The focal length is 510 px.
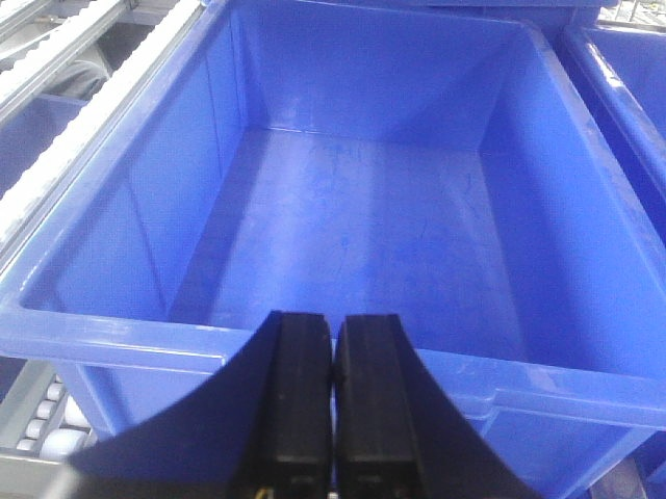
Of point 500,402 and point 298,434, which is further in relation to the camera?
point 500,402

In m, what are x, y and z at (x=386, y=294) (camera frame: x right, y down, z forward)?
(0.062, 0.064, 0.478)

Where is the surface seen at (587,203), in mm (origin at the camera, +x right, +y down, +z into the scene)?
(192, -17, 372)

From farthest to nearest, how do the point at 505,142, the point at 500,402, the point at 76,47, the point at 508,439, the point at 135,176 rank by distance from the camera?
the point at 76,47, the point at 505,142, the point at 135,176, the point at 508,439, the point at 500,402

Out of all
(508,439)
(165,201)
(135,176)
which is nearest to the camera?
(508,439)

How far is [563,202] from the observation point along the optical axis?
16.23 inches

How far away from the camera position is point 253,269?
0.49 m

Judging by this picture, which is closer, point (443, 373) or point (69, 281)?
point (443, 373)

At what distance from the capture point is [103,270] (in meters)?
0.32

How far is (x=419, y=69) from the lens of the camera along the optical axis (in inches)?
23.73

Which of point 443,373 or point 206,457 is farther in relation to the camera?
point 443,373

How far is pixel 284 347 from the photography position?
10.5 cm

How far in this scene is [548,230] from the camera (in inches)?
16.97

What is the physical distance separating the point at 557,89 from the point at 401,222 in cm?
19.5

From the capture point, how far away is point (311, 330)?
111 mm

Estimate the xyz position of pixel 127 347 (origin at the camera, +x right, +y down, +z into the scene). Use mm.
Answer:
(-86, 54, 231)

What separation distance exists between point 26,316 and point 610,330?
331mm

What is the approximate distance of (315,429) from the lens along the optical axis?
0.08 meters

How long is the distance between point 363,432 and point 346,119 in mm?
598

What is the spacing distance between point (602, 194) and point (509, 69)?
0.28m

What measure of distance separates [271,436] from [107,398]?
233mm

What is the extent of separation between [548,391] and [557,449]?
0.07 metres

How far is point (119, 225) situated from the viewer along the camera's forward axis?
0.34 metres
